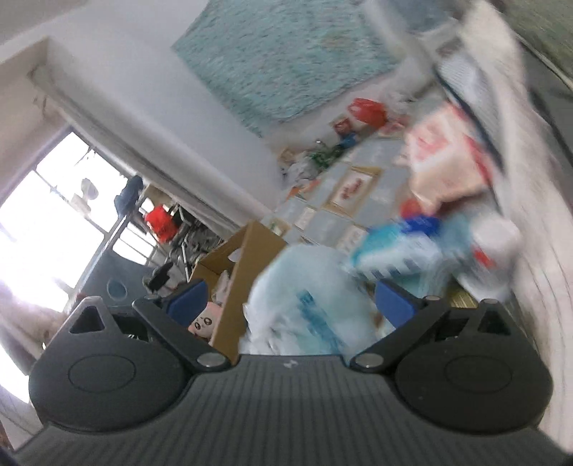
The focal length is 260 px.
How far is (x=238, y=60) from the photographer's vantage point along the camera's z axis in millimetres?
1710

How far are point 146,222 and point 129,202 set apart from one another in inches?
10.56

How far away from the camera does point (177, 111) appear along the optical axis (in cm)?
170.6

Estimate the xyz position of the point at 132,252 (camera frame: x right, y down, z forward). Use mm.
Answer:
(-1709, 368, 2528)

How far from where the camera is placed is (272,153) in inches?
87.08

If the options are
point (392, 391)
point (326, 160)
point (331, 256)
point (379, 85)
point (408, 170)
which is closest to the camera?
point (392, 391)

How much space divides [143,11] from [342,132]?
6.343 feet

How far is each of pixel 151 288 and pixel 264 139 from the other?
1618 mm

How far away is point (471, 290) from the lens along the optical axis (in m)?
0.223

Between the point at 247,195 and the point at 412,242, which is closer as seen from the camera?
the point at 412,242

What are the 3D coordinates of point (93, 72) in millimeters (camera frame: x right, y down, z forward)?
(-1441, -1061, 1344)

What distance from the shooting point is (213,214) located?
1972 millimetres

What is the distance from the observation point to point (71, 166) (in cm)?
228.6

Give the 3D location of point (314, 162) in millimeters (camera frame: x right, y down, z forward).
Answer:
(168, -410, 1967)

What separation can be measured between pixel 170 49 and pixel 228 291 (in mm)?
2116

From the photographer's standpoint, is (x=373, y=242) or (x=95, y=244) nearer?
(x=373, y=242)

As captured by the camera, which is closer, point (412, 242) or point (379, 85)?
point (412, 242)

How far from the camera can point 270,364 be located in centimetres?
5.4

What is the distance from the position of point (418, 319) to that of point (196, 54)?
2237 millimetres

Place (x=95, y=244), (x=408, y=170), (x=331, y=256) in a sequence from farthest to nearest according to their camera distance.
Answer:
(x=95, y=244) → (x=408, y=170) → (x=331, y=256)

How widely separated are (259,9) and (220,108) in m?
0.864

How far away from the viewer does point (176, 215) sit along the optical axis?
234.0 cm

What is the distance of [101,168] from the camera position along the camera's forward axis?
2467 millimetres
